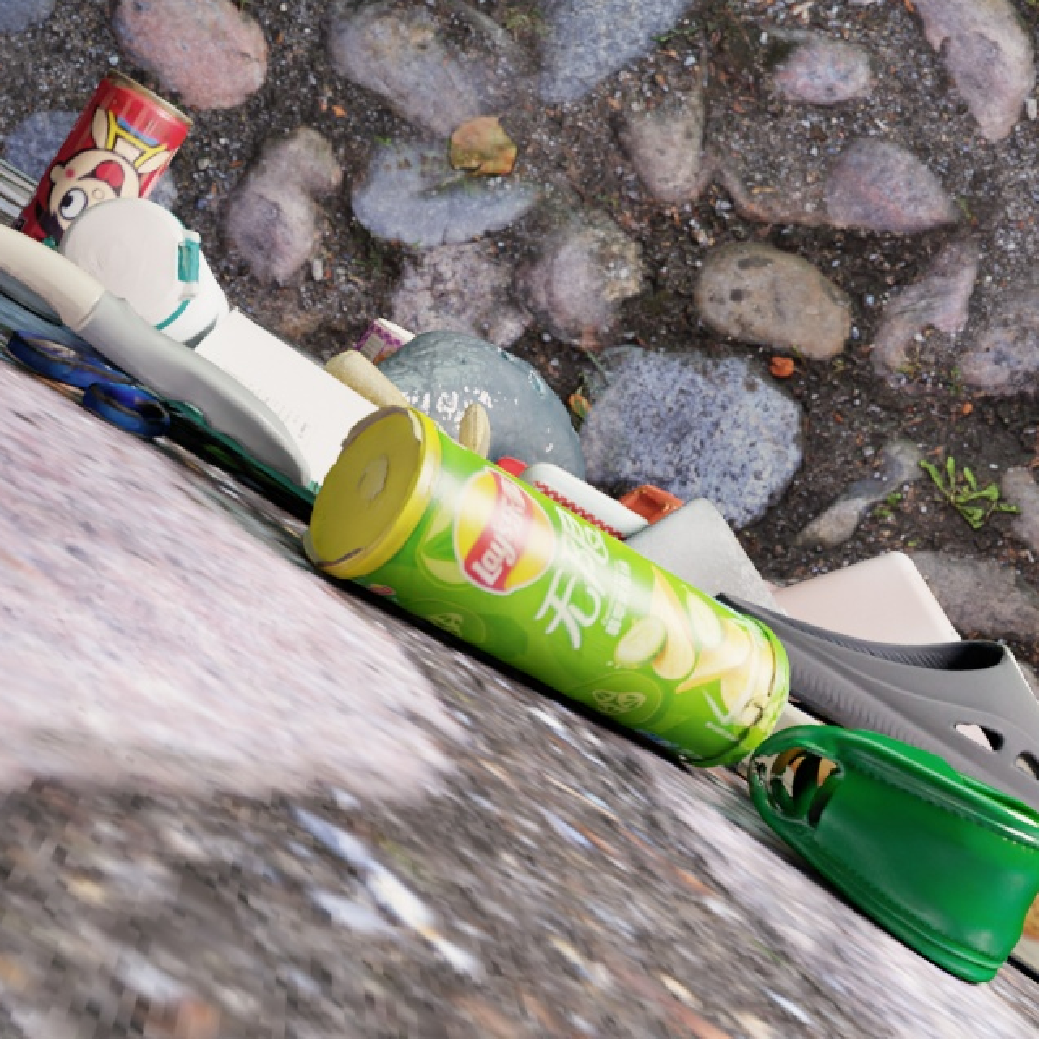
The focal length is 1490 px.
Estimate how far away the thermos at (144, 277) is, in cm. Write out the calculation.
Edge pixels: (85, 211), (220, 318)
Actual size parallel to the image plane ≈ 8.7 cm
Size in pixels = √((220 − 85)² + (318 − 211)²) = 172 px
Distance = focal length × actual size ÷ size in pixels = 1490 × 8.7 ÷ 172 = 75.4 cm
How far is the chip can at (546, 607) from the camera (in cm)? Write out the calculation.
Edge pixels: (326, 473), (784, 708)
Actual size parallel to the image plane ≈ 21.2 cm
Size in pixels = √((784 − 326)² + (708 − 473)²) = 515 px
Distance = focal length × actual size ÷ size in pixels = 1490 × 21.2 ÷ 515 = 61.3 cm
